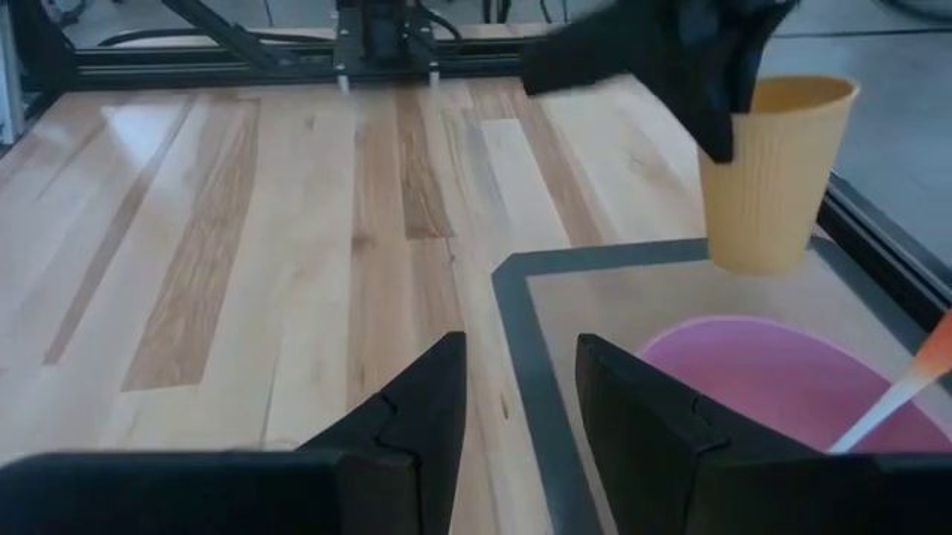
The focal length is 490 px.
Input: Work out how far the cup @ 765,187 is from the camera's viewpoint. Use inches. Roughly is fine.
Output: Around 10in
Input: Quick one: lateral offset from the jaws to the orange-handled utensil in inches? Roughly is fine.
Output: Right: 8in
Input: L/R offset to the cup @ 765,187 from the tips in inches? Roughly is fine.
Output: Right: 5in
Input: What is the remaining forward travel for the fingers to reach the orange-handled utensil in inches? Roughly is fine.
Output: Around 4in
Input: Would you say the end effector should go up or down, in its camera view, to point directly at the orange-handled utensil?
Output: Down
